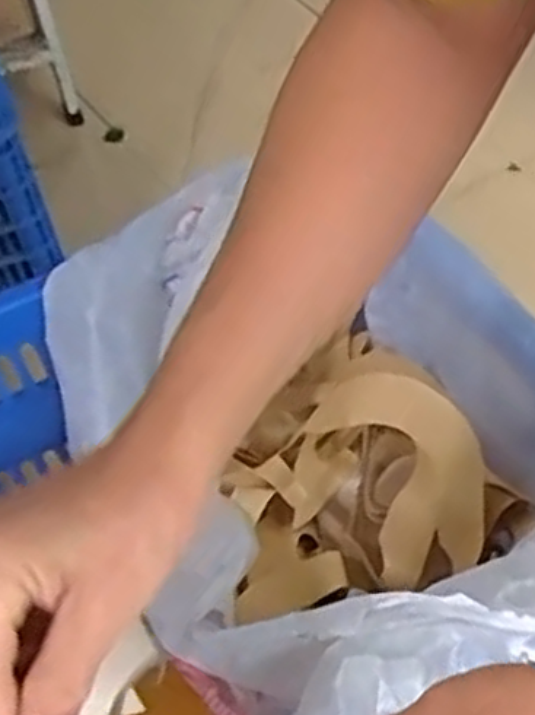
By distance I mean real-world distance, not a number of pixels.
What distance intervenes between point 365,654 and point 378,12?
0.277 meters

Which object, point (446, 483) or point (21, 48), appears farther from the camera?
point (21, 48)

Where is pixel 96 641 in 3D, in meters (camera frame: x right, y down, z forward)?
(-0.059, 0.099, 0.327)

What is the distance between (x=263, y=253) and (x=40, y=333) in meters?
0.352

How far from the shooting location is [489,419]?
2.086ft

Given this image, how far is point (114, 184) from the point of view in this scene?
5.784 ft

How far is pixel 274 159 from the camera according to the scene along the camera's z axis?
385 millimetres

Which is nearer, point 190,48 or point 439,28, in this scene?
point 439,28

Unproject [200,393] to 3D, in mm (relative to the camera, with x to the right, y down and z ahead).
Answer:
(-23, 14, 347)

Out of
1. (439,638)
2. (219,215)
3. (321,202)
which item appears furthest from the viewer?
(219,215)

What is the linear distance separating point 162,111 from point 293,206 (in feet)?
4.885

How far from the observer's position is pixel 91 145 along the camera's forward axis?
1.735 m

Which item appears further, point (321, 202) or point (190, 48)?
point (190, 48)

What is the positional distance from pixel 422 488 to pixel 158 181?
4.191ft

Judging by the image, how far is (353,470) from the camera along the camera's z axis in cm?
66.4

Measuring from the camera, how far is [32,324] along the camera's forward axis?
26.79 inches

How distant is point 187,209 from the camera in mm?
660

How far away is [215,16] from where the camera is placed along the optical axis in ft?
6.169

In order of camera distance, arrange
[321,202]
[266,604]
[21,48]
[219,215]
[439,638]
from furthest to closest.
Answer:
[21,48], [219,215], [266,604], [439,638], [321,202]

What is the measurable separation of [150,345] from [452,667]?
0.335m

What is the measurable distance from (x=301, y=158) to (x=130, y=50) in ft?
4.855

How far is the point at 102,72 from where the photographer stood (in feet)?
5.699

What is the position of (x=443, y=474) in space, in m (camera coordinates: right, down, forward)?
(0.114, 0.076, 0.601)
